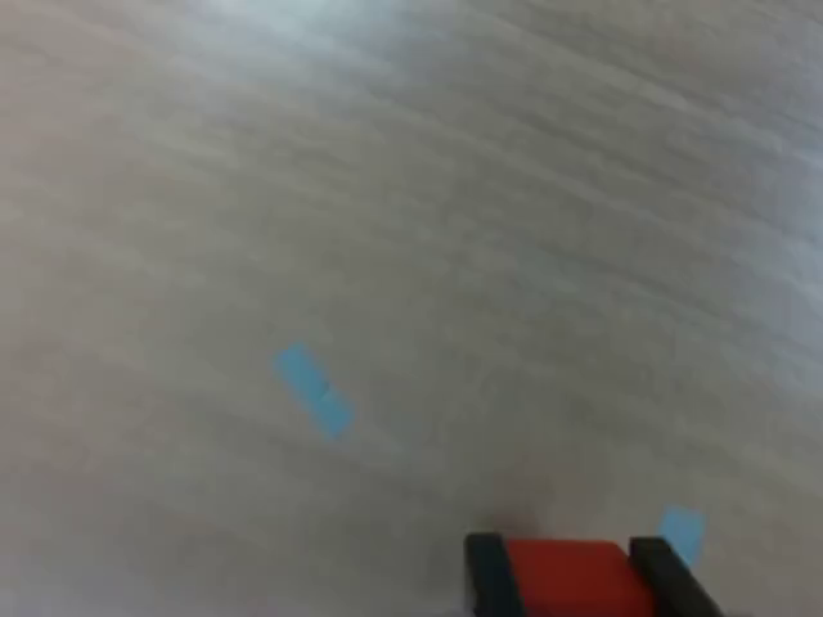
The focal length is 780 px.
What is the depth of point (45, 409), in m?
0.18
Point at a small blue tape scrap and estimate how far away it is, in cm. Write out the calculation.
Pixel: (296, 365)
Opposite edges: (284, 350), (343, 428)
Size in the image = sqrt((343 - 284)**2 + (428 - 350)**2) = 98 px
True size ~ 2.3 cm
Depth = focal length * true size / size in the image = 780 * 2.3 / 98 = 18.3 cm
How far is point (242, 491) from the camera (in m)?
0.19
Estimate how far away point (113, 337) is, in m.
0.18
